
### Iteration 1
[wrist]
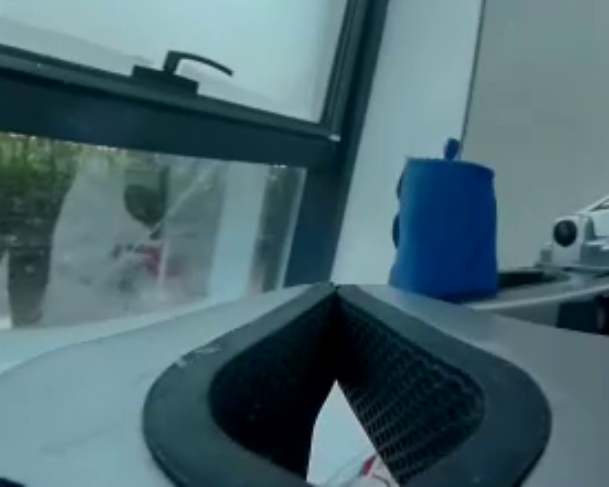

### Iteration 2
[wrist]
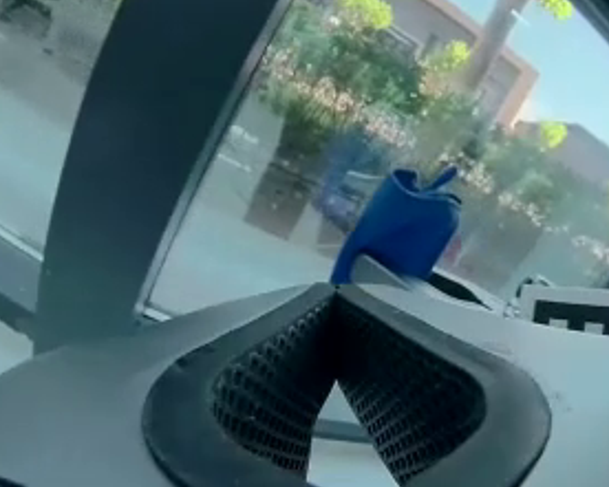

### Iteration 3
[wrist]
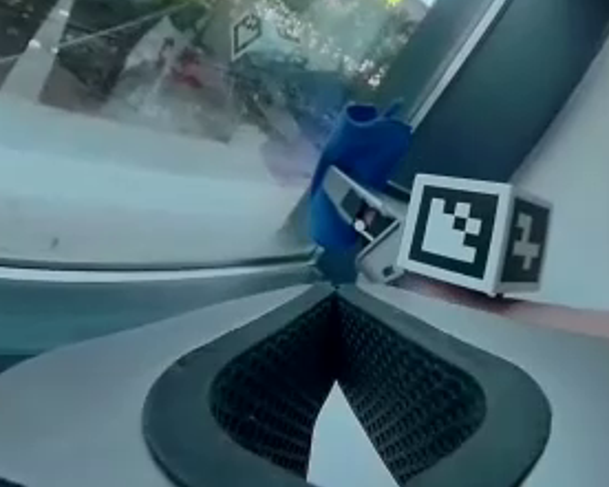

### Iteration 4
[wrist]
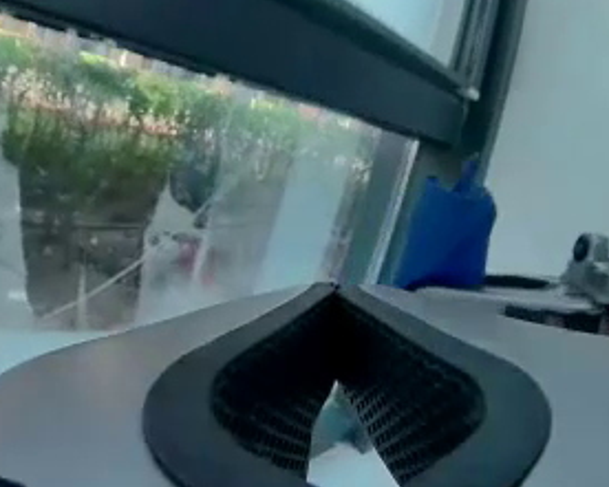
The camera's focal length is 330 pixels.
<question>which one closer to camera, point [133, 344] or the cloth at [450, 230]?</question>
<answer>Point [133, 344]</answer>
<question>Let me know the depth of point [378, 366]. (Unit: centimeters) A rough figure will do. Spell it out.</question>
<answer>Ten centimetres</answer>
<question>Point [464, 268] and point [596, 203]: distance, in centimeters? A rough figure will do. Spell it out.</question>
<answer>Thirty-four centimetres</answer>
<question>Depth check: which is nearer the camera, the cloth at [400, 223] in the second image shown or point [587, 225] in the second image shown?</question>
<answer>The cloth at [400, 223] in the second image shown</answer>
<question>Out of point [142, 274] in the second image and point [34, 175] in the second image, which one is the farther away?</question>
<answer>Point [34, 175] in the second image</answer>
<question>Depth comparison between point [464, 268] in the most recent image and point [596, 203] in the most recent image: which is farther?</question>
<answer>Point [596, 203] in the most recent image</answer>
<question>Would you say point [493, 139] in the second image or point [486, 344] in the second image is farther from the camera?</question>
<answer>Point [493, 139] in the second image</answer>
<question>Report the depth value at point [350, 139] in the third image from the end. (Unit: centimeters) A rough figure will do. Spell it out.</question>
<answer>Thirty-five centimetres</answer>
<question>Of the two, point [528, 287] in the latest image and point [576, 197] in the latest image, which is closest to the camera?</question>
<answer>Point [528, 287] in the latest image</answer>
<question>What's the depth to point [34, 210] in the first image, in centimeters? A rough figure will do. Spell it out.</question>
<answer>Fifty-one centimetres</answer>
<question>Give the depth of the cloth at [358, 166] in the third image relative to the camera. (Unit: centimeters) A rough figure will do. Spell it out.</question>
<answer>Thirty centimetres</answer>
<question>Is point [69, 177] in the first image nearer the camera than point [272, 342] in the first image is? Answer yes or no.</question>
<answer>No</answer>
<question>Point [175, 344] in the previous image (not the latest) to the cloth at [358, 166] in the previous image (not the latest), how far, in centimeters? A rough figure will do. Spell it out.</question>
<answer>Twenty-five centimetres</answer>
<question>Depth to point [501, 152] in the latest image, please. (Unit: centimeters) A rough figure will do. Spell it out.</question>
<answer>Forty-three centimetres</answer>
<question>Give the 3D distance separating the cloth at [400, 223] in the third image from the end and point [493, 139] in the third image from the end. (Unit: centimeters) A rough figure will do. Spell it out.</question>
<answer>Twenty-five centimetres</answer>
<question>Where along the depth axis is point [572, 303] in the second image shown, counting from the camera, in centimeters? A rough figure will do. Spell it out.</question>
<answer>Fourteen centimetres</answer>
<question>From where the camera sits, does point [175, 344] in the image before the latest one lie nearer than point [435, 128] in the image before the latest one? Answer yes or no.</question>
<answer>Yes</answer>
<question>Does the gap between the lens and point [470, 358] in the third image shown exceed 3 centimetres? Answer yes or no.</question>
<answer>Yes</answer>
